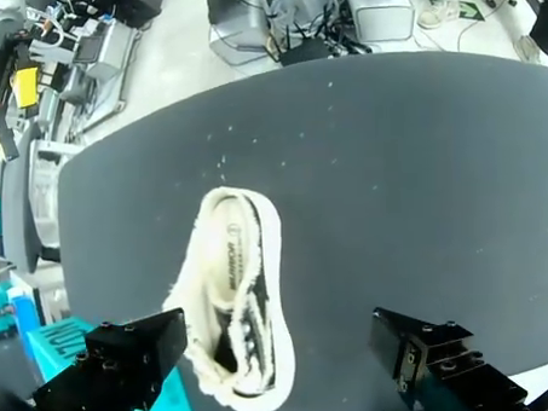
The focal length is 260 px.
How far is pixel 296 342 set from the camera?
25.5cm

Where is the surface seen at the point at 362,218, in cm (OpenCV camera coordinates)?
(8.4, 1.1, 23.5)

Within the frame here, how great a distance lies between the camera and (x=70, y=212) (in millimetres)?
458

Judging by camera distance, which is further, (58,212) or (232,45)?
(232,45)

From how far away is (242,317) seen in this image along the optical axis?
185 mm

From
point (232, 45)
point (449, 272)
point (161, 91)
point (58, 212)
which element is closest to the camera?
point (449, 272)

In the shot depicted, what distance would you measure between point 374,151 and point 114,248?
41.8cm

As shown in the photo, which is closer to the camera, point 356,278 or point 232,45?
point 356,278

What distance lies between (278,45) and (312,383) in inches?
43.58

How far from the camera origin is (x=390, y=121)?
0.226 metres

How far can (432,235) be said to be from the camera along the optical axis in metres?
0.208

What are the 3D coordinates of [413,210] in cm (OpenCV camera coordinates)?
(13.1, 0.3, 21.6)

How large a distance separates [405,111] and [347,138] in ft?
0.223

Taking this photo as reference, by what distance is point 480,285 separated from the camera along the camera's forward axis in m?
0.184

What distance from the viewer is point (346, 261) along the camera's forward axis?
0.239m

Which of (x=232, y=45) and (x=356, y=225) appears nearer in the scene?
(x=356, y=225)

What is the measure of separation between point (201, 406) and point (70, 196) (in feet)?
1.721

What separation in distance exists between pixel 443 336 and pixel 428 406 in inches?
1.00

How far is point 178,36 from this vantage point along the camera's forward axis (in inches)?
53.70

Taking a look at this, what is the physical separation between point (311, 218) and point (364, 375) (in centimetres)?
18.7

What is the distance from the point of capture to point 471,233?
192mm

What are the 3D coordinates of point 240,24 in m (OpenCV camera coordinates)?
(-0.131, -0.701, 0.801)

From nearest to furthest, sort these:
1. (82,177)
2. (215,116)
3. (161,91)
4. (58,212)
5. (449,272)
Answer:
(449,272)
(215,116)
(82,177)
(58,212)
(161,91)
